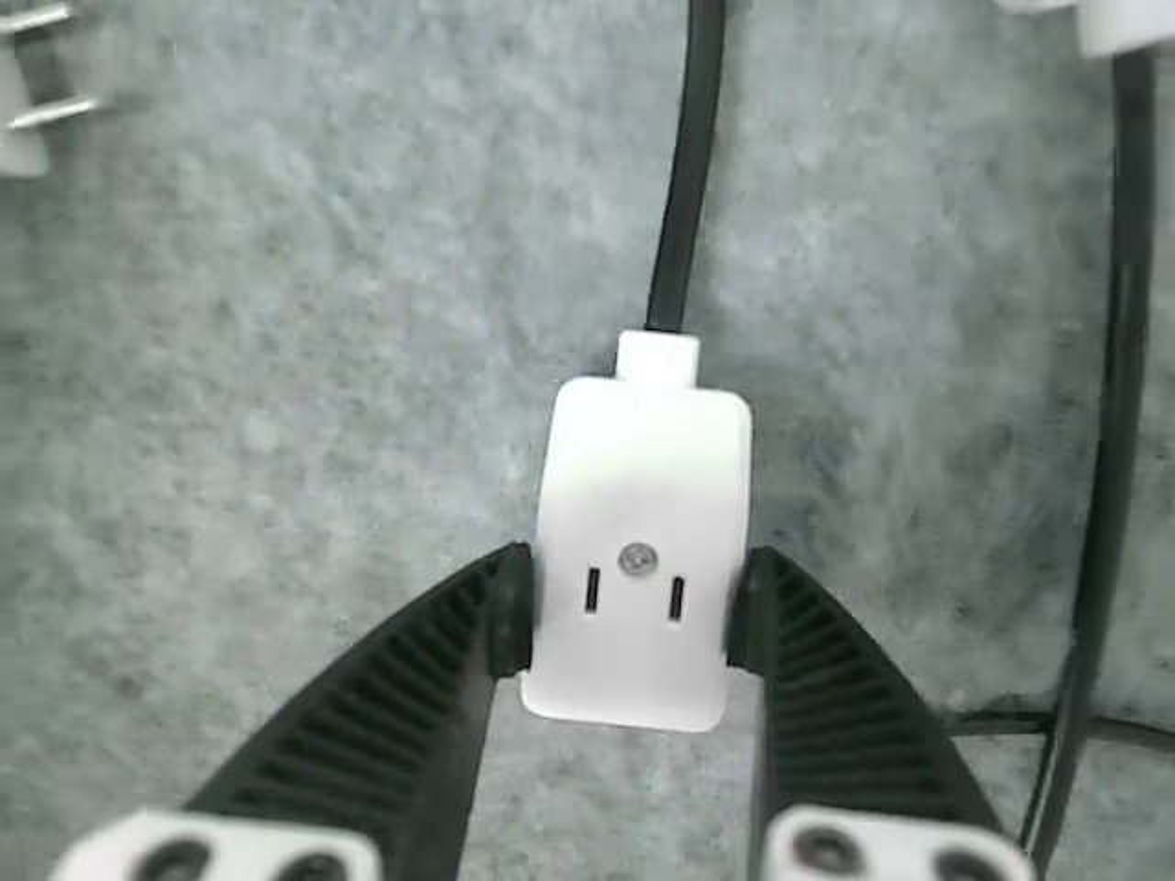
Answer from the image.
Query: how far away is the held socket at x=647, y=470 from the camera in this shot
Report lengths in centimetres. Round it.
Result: roughly 12 cm
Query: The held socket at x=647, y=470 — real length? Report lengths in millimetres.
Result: roughly 57 mm
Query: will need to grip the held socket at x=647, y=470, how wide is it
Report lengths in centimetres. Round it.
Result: roughly 3 cm
